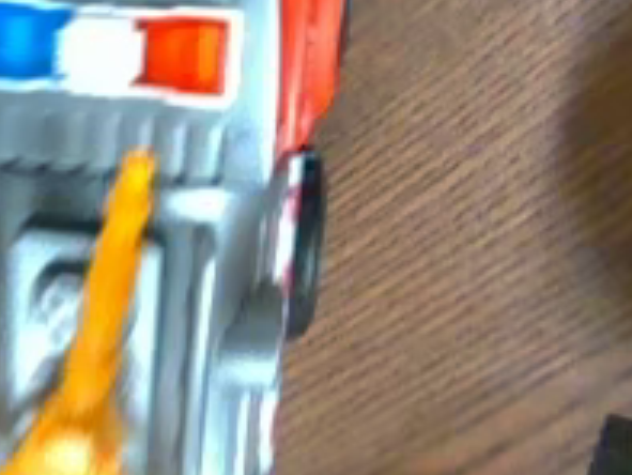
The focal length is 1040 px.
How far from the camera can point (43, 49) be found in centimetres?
11.0

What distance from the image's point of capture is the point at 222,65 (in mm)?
113

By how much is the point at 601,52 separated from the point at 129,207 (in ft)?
0.346

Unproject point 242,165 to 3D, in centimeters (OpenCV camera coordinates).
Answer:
(-0.8, -0.8, 11.9)

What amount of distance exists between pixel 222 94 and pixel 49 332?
3.3 cm

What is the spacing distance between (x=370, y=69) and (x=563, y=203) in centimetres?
4.0

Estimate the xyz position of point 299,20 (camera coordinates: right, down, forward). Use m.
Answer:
(-0.002, -0.026, 0.128)

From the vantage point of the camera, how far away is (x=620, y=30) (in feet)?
0.615

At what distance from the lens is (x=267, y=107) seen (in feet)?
0.391

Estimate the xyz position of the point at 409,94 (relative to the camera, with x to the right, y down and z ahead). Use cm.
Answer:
(1.5, -2.5, 18.8)

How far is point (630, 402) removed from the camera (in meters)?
0.209

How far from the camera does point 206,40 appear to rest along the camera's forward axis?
112 mm

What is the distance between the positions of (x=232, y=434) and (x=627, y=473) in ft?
0.162

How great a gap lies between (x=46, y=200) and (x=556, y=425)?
0.402ft

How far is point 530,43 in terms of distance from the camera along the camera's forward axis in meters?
0.187

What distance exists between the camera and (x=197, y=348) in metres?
0.125

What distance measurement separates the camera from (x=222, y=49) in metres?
0.113
